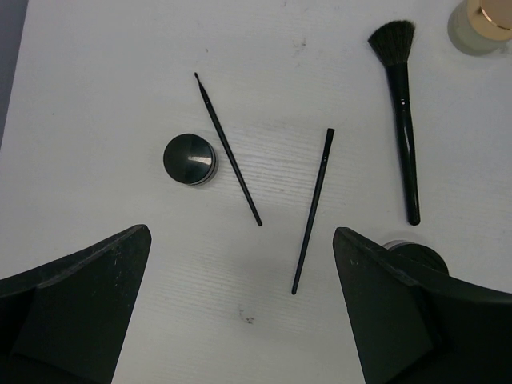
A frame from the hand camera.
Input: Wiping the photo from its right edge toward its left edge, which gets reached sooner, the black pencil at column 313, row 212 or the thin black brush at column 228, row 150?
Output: the black pencil
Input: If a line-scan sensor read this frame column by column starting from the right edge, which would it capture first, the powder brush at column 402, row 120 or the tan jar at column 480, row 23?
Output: the tan jar
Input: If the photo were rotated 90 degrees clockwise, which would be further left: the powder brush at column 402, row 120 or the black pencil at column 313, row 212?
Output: the black pencil
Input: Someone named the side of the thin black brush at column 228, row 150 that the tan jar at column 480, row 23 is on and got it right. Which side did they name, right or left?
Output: right
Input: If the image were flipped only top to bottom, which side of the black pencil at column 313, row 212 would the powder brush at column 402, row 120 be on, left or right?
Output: right
